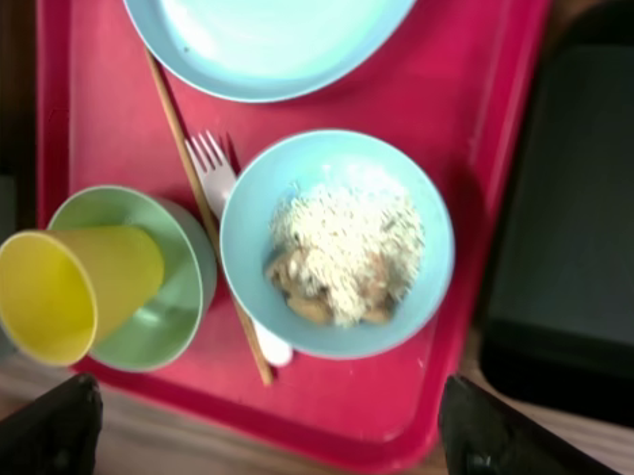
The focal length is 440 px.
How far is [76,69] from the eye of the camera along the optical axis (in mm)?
289

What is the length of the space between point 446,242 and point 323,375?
0.129 metres

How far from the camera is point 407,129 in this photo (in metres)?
0.253

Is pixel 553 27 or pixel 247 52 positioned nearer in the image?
pixel 553 27

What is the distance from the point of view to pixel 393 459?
284mm

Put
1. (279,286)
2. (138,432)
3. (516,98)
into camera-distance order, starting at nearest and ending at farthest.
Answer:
(516,98) < (279,286) < (138,432)

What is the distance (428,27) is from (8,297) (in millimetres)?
281

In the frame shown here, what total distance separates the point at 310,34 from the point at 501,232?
15.3 centimetres

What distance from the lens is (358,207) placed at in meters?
0.255

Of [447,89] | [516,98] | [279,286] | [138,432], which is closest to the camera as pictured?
[516,98]

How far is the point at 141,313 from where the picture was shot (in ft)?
1.029

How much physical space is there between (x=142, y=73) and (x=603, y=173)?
274 millimetres

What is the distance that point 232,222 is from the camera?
0.778 feet

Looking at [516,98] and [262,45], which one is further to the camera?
[262,45]

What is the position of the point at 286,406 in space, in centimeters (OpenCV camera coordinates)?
(-2.2, 11.8, 30.5)

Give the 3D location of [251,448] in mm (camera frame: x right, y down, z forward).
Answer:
(-49, 156, 322)

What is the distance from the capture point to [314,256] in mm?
259

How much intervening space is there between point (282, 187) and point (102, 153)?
0.467ft

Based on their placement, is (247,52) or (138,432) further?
(138,432)

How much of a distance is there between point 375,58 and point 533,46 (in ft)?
0.250

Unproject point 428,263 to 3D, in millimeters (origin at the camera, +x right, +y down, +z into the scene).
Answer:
(59, 14, 242)

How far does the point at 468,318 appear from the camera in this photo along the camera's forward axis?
0.251 metres

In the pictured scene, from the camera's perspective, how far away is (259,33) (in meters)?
0.254
